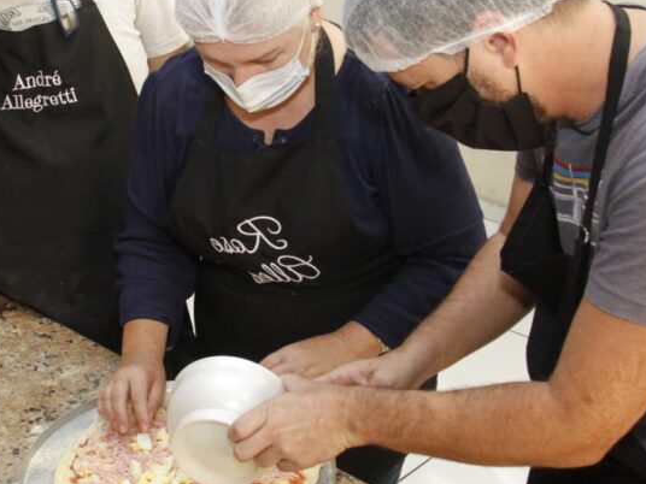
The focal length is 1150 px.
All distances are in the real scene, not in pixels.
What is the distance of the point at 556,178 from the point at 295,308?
2.07 feet

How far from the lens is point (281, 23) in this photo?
1885mm

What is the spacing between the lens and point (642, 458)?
180cm

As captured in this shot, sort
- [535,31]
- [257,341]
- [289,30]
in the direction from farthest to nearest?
1. [257,341]
2. [289,30]
3. [535,31]

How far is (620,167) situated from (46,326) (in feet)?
4.00

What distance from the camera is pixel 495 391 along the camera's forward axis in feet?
5.37

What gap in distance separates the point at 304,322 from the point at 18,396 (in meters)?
0.55

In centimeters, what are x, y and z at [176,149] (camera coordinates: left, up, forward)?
(27, 17, 212)

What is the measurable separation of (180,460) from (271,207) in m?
0.54

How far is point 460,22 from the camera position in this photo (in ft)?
5.12

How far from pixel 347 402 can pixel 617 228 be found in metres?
0.47

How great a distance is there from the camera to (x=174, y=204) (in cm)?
213

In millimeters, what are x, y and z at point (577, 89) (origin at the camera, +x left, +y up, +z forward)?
(-343, 208, 1610)

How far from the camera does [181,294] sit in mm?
2221

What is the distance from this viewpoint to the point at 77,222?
253cm

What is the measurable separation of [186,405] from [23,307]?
30.2 inches

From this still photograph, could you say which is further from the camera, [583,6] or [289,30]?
[289,30]

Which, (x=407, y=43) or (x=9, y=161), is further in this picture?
(x=9, y=161)

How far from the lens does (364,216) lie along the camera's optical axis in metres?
2.08

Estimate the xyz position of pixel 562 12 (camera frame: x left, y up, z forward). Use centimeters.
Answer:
(-32, 31, 158)

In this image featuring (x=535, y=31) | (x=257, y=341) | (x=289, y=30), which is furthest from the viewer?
(x=257, y=341)

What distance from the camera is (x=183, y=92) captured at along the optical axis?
6.88 feet

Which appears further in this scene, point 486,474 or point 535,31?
point 486,474
